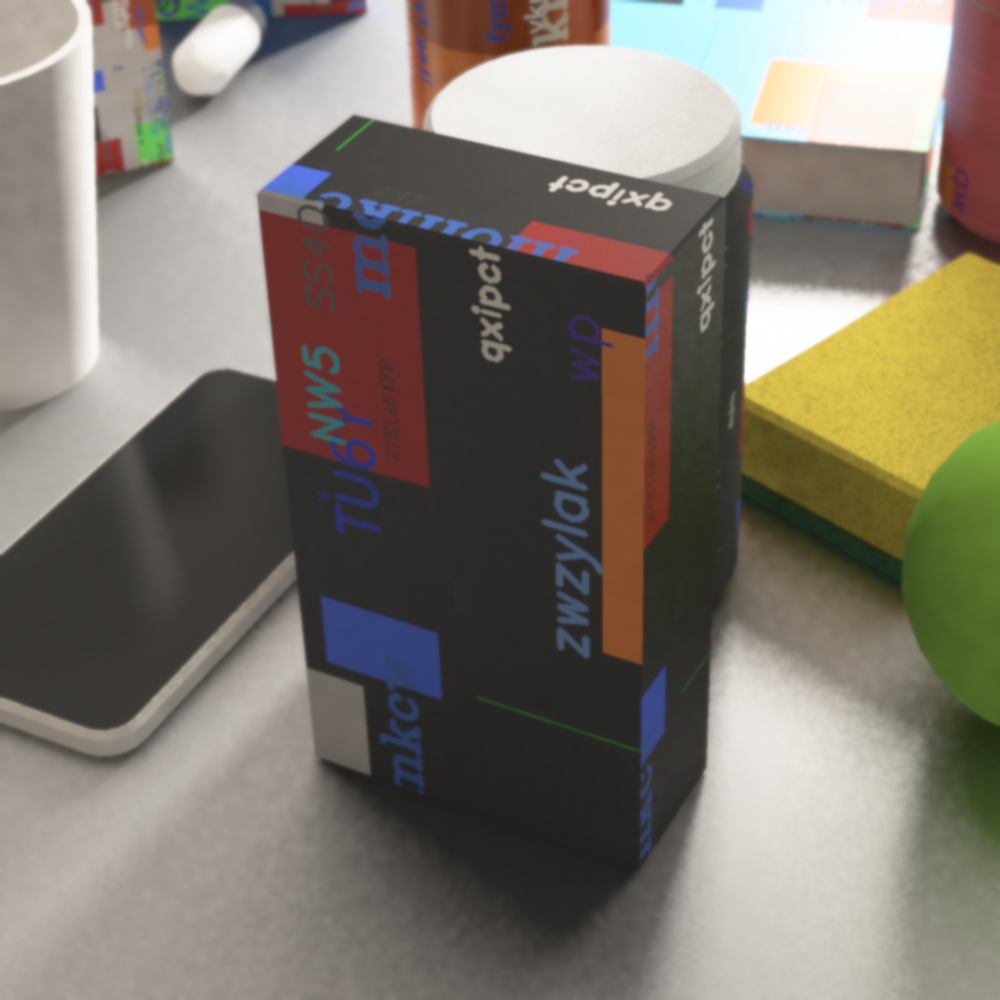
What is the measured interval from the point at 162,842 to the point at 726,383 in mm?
173

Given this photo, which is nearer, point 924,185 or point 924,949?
point 924,949

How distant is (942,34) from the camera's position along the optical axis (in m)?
0.80

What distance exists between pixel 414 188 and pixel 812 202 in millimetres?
322

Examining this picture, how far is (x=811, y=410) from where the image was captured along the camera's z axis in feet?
2.01

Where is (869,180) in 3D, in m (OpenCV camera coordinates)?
(0.121, -0.105, 0.746)

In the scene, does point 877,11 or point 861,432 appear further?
point 877,11

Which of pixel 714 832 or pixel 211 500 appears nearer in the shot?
pixel 714 832

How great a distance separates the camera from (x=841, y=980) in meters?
0.49

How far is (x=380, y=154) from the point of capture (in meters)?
0.47

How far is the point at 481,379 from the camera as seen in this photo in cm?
46.1

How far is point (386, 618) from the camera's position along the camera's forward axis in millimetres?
514

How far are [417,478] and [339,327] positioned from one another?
3.7cm

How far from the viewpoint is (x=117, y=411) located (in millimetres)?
679

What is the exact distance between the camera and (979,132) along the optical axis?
72.1 centimetres

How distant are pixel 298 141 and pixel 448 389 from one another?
1.210ft

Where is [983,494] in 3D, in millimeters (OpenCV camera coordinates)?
(110, -1, 518)
